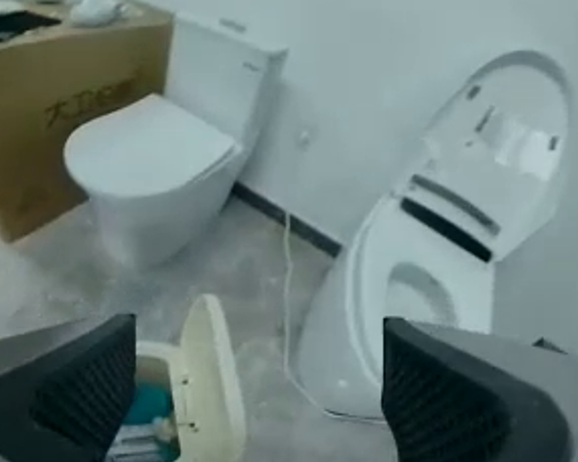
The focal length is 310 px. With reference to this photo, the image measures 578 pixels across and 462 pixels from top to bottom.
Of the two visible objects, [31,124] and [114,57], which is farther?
[114,57]

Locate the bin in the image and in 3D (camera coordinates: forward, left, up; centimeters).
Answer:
(136, 424), at (59.6, 32.0, -44.6)

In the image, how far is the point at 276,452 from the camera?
758 millimetres

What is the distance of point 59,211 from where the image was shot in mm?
884

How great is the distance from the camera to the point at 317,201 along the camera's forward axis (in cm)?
115.7

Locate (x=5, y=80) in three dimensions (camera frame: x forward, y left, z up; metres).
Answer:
(0.467, 0.652, 0.321)

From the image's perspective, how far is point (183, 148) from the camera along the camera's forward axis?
74.6 cm

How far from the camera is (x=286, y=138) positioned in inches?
41.42

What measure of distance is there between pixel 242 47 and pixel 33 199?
788mm

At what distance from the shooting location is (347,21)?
750 mm

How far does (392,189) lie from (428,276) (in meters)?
0.254

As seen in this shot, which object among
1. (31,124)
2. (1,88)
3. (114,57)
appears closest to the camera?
(1,88)

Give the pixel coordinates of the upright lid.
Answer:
(209, 388)

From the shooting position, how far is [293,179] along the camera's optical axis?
3.738 ft

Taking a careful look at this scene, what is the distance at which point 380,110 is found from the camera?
0.875 metres

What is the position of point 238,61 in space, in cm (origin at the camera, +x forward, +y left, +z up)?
(73.9, 13.3, 46.0)

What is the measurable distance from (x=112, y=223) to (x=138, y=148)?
0.213 meters

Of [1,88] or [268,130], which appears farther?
[268,130]

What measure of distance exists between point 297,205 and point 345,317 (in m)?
0.632
